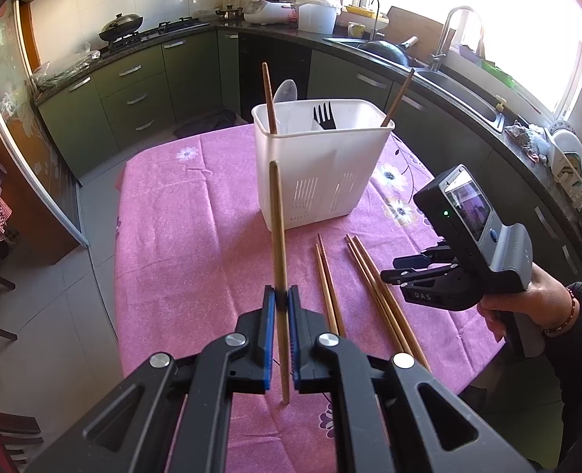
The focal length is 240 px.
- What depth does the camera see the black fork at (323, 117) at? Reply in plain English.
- The camera sees the black fork at (323, 117) at a depth of 25.2 cm.
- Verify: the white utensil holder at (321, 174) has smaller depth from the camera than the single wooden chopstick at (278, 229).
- Nope
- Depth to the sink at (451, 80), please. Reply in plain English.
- The distance between the lens and the sink at (451, 80) is 74.6 cm.
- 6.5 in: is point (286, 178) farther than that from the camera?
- Yep
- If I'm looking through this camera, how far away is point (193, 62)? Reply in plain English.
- The range from the camera to point (193, 62) is 121.8 cm.
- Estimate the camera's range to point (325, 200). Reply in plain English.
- The depth of point (325, 200) is 29.3 cm.
